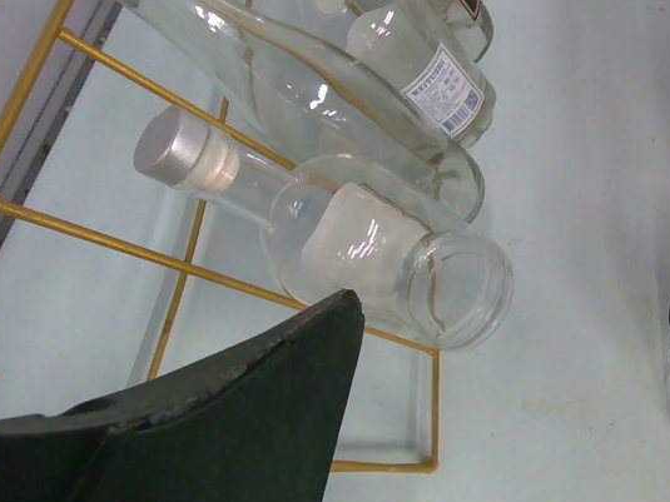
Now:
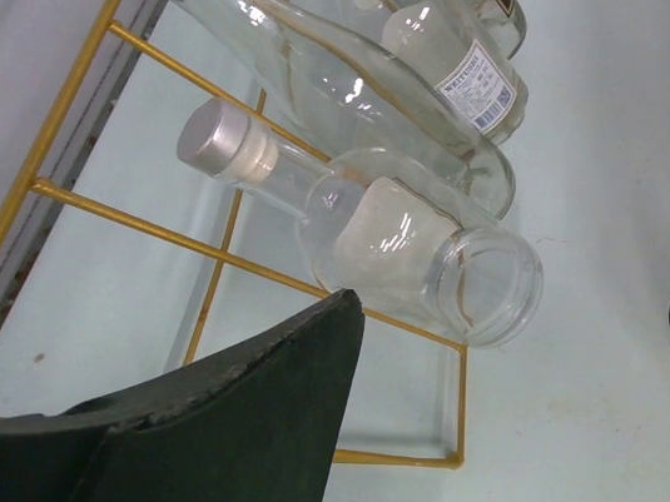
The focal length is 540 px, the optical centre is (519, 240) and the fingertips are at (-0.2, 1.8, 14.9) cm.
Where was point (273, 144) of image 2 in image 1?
[234, 152]
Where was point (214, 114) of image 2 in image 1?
[172, 123]
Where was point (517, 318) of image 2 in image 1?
[489, 321]
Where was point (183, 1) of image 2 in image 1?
[138, 8]
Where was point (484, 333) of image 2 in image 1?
[455, 337]
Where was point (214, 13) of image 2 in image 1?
[171, 19]
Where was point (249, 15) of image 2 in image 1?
[208, 21]
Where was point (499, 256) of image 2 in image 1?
[469, 259]
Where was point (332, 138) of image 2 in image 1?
[297, 145]
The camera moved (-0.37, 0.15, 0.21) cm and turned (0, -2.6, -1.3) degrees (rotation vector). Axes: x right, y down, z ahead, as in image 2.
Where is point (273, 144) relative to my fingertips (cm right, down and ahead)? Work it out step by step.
In image 1: (234, 152)
Lens distortion: small
Without the rotation = (234, 152) rotated by (0, 2.6, 1.3) degrees = (267, 148)
Parallax in x = 267 - 273 = -6 px, too small to triangulate
Depth ≈ 24.8 cm
Right of the camera = (x - centre x) * depth / focal length = (273 - 519) * 24.8 / 540 = -11.3 cm
Down from the camera = (y - centre y) * depth / focal length = (144 - 240) * 24.8 / 540 = -4.4 cm
Offset = (right, down, depth) - fingertips = (-11.3, -4.4, 24.8) - (-0.2, 1.8, 14.9) = (-11.1, -6.2, 9.9) cm
Between the fingers? no
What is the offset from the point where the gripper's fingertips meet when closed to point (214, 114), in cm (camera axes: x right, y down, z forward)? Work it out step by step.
In image 1: (172, 123)
Lens distortion: small
Without the rotation = (172, 123) rotated by (0, 2.6, 1.3) degrees = (208, 119)
Parallax in x = 208 - 214 = -6 px, too small to triangulate
Depth ≈ 22.8 cm
Right of the camera = (x - centre x) * depth / focal length = (214 - 519) * 22.8 / 540 = -12.9 cm
Down from the camera = (y - centre y) * depth / focal length = (114 - 240) * 22.8 / 540 = -5.3 cm
Offset = (right, down, depth) - fingertips = (-12.9, -5.3, 22.8) - (-0.2, 1.8, 14.9) = (-12.7, -7.1, 7.9) cm
Between the fingers? no
